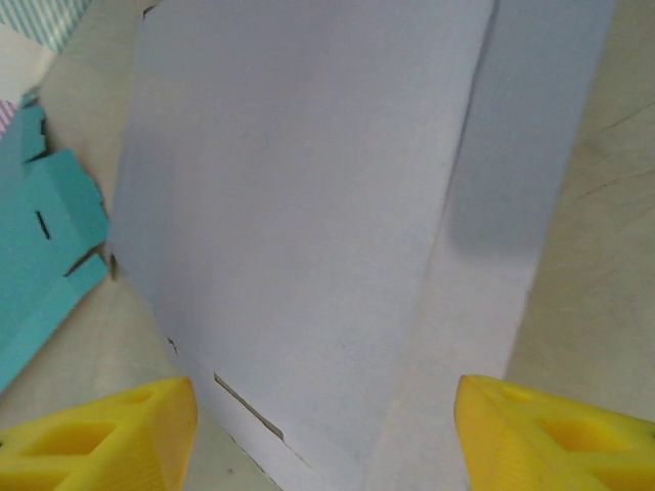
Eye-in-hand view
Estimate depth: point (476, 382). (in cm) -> Looks like 8 centimetres.
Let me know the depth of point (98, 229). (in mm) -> It's about 362 millimetres away.
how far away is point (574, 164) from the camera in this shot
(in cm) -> I'd say 18 centimetres.
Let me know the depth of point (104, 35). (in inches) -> Roughly 17 inches.
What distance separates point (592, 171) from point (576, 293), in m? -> Looks like 0.05 metres.
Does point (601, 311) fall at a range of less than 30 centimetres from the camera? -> yes
